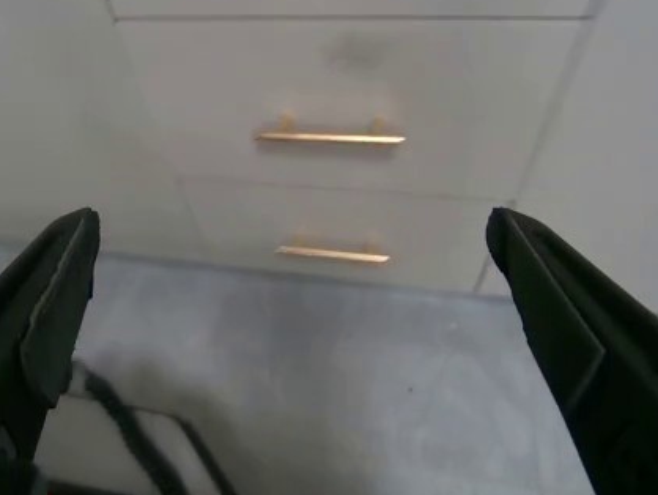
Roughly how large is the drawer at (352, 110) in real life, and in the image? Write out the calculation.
Physical span ≈ 41.1 cm
Edges: (150, 110), (543, 110)
Apparent span = 543 - 150 = 393 px
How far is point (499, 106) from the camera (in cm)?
49.3
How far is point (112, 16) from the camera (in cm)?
48.8
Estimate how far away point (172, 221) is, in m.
0.805
